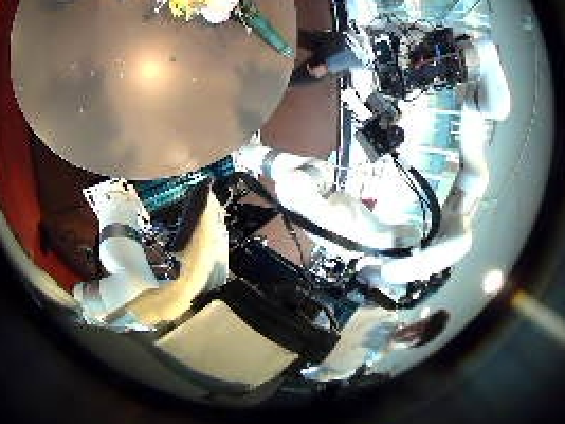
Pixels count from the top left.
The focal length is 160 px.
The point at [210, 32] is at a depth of 7 in.
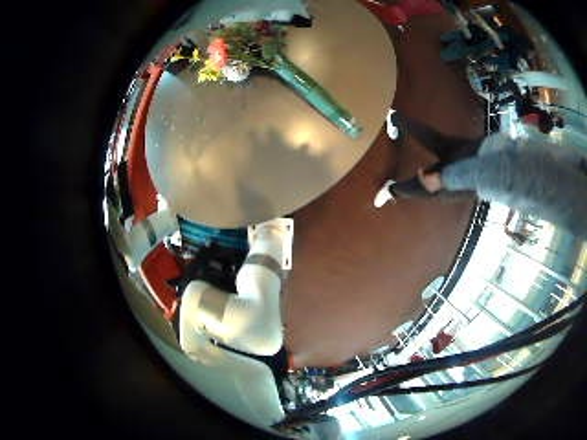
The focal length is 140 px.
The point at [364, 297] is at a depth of 61 in.
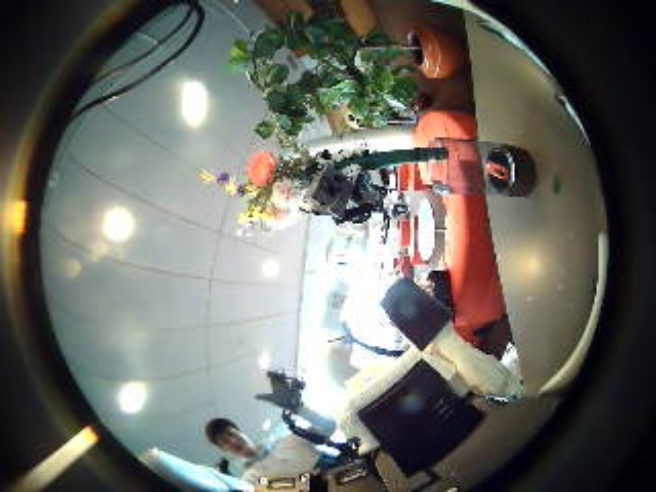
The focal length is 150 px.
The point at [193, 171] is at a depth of 52 in.
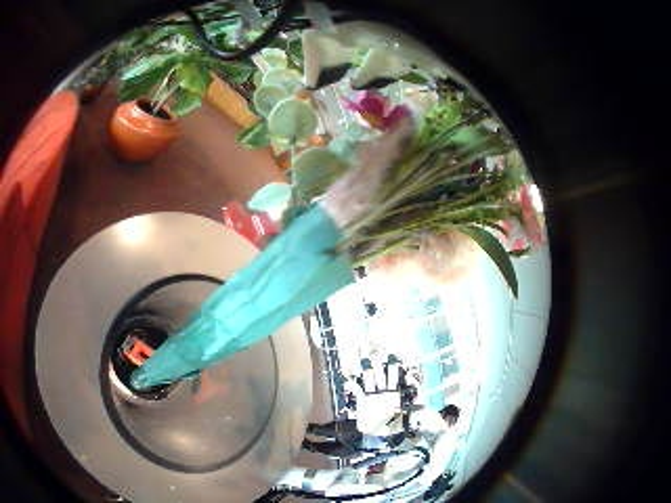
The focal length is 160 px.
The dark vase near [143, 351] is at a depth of 6 in.
